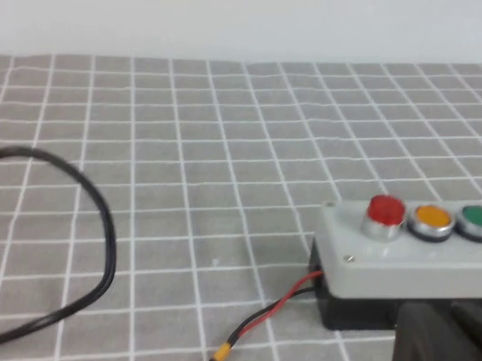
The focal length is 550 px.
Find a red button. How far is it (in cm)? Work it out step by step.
Pixel: (386, 208)
Edge pixels: (369, 204), (404, 216)
Size in pixels = √((404 - 369)² + (216 - 204)²) = 37 px
Physical size ≈ 2.3 cm
Depth = focal length · physical size / size in pixels = 550 · 2.3 / 37 = 34.2 cm
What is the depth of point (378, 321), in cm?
39.4
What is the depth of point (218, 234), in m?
0.473
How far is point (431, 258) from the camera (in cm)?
36.5
